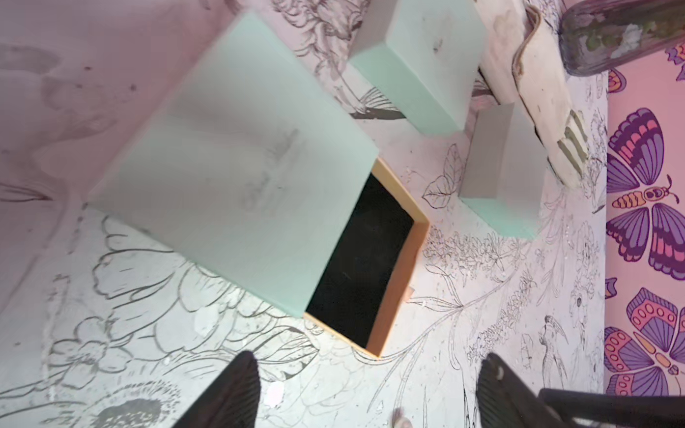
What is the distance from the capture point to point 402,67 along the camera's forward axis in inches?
7.70

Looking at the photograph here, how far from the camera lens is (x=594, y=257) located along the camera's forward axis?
0.577m

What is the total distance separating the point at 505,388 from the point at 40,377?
158mm

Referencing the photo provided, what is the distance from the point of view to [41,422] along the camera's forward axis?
0.136 m

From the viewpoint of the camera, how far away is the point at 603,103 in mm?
607

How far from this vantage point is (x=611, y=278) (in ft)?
2.093

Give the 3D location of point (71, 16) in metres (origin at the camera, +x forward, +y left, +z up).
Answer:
(0.130, 0.103, 0.071)

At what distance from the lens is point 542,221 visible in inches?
16.44

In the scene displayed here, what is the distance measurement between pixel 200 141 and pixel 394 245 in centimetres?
13.2

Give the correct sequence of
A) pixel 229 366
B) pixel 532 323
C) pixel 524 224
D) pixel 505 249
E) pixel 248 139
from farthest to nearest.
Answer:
pixel 532 323, pixel 505 249, pixel 524 224, pixel 248 139, pixel 229 366

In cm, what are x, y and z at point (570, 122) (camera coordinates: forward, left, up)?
(44.9, -33.5, 12.6)

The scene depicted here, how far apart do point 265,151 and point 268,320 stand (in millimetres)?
91

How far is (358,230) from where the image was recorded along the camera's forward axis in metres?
0.196

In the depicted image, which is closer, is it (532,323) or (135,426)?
(135,426)

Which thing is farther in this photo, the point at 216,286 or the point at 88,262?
the point at 216,286

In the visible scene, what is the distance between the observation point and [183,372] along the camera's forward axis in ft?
0.536

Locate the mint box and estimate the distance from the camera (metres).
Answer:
(231, 181), 0.134 metres

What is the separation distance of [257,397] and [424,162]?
0.204m
